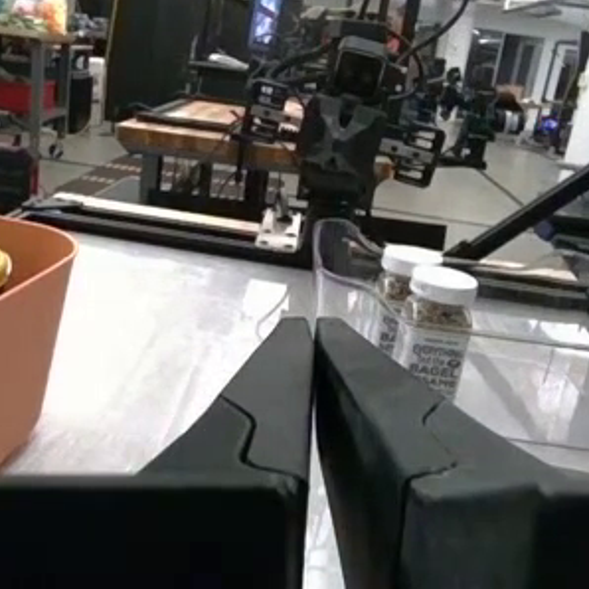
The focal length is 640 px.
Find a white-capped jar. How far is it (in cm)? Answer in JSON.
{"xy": [435, 313], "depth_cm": 42.7}
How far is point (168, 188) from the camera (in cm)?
207.5
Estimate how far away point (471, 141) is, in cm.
179.0
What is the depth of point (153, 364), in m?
0.49
